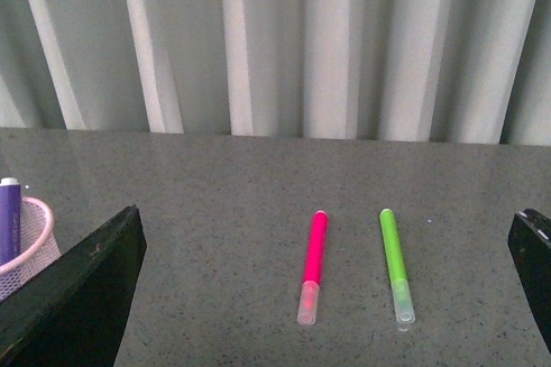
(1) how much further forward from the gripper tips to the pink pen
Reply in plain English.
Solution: Estimated 0.234 metres.
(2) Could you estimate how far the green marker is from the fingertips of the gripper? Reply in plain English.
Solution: Around 0.372 metres, I'd say.
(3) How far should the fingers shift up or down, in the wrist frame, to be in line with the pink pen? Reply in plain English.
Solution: Target offset 0.260 metres down.
